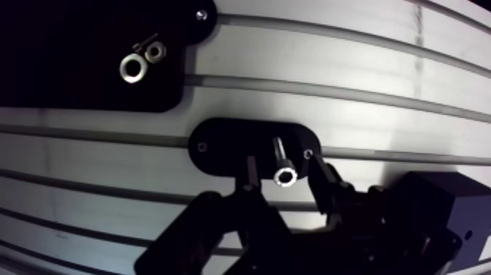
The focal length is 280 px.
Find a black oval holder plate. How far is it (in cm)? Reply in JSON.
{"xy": [227, 140], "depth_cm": 21.0}
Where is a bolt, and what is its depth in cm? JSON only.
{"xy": [202, 14], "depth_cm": 19.2}
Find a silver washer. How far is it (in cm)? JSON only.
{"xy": [134, 57], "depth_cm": 20.1}
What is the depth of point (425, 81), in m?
0.21
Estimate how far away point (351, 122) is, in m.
0.22
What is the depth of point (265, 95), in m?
0.22
